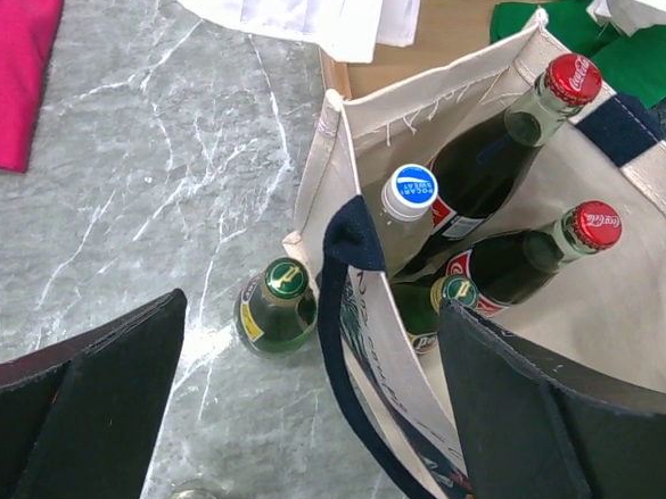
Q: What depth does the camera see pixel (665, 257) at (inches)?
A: 10.8
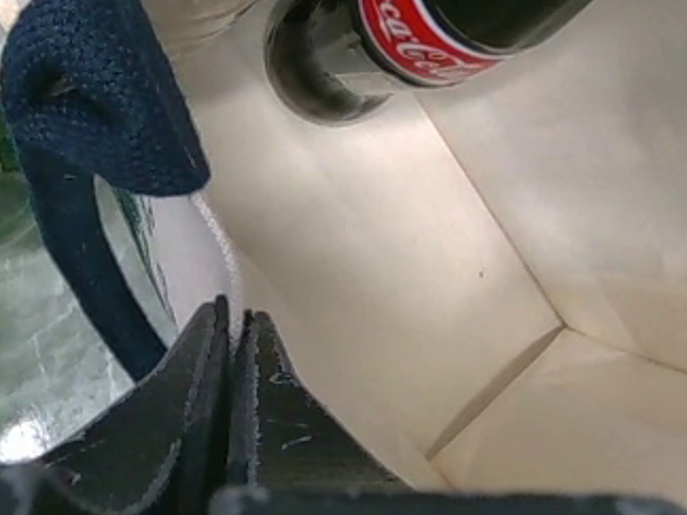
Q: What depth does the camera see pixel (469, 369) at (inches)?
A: 16.9
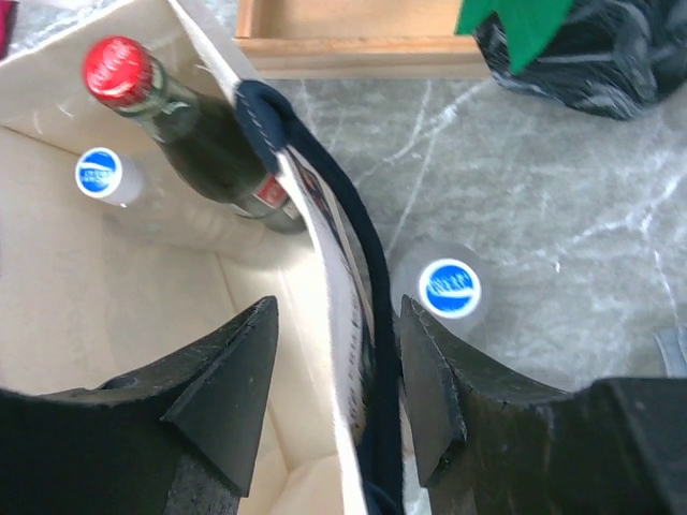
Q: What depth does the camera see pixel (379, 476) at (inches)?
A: 7.7
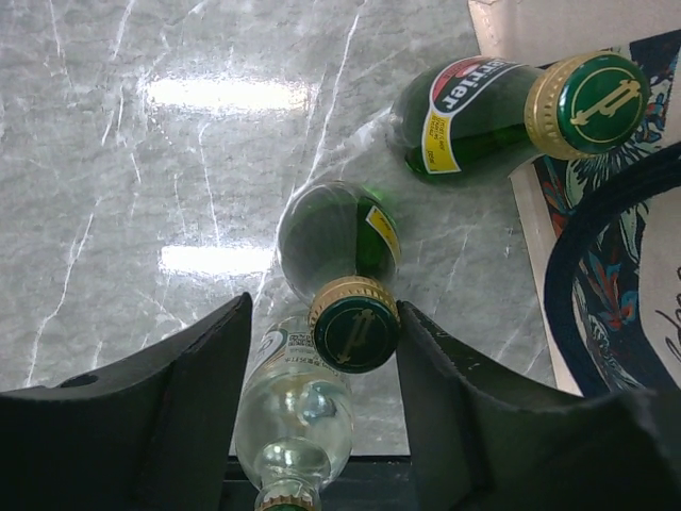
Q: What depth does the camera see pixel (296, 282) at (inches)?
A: 7.3
